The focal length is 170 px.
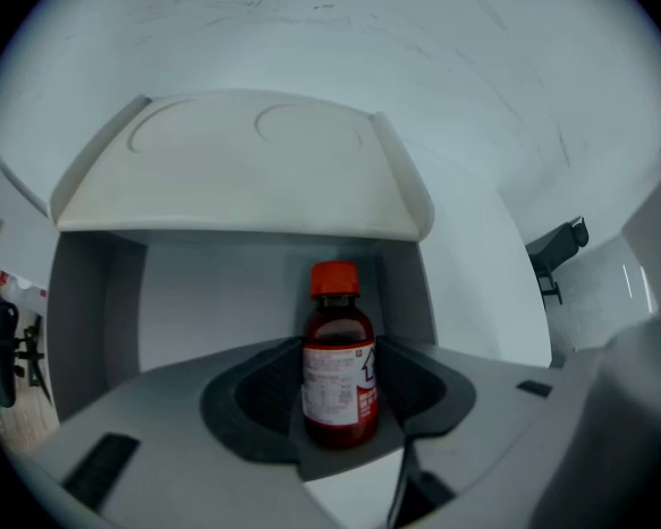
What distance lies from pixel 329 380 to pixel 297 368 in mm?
18

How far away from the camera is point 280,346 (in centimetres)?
7.9

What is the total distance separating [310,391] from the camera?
8.3cm

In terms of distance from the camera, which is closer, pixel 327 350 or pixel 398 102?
pixel 327 350

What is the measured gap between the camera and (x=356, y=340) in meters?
0.09

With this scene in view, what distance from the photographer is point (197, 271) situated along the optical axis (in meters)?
0.09

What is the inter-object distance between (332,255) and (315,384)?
0.257ft

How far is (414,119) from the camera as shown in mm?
228

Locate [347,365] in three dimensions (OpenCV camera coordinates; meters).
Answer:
(0.008, 0.051, 0.080)

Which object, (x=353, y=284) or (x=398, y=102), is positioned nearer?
(x=353, y=284)

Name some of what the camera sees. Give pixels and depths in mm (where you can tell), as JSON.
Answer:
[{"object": "box", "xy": [246, 172]}, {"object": "small bottle", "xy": [339, 364], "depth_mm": 80}]

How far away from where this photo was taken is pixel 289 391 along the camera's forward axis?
76 millimetres

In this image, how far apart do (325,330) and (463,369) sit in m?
0.07

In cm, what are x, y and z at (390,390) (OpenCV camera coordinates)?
(3.0, 6.6, 7.5)

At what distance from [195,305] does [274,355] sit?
0.05 meters

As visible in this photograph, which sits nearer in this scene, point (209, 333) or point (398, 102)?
point (209, 333)

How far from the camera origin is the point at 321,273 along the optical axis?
0.10m

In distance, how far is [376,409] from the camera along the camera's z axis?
0.271 feet
